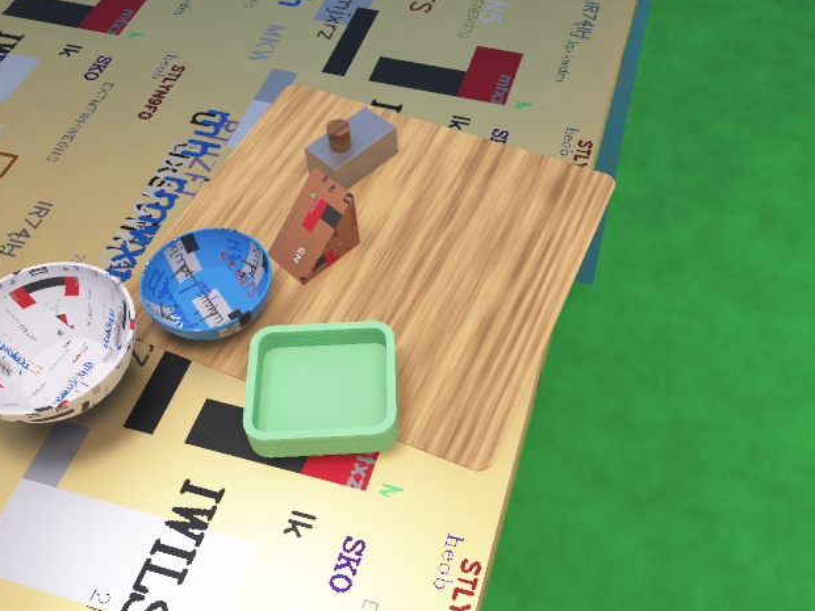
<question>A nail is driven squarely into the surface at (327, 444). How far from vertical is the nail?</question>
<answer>Approx. 90 deg</answer>
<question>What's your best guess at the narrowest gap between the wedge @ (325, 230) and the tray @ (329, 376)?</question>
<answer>Approx. 5.1cm</answer>
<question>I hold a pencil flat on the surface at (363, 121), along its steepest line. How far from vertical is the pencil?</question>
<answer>Approx. 90 deg</answer>
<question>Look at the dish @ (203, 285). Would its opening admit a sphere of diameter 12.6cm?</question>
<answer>Nope</answer>
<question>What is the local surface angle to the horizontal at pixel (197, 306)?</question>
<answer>Approx. 0 deg</answer>
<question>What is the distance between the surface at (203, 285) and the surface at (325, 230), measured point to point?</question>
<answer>Approx. 9.6cm</answer>
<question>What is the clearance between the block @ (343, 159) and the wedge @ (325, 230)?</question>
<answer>Approx. 2.2cm</answer>
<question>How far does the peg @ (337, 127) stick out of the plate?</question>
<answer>Approx. 1.8cm</answer>
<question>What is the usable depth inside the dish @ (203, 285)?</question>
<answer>Approx. 2.7cm</answer>
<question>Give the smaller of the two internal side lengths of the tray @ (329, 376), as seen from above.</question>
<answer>Approx. 7.3cm</answer>
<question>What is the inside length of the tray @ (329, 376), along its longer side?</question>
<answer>Approx. 8.3cm</answer>
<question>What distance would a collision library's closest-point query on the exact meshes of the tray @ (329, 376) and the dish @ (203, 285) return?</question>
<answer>Approx. 1.2cm</answer>
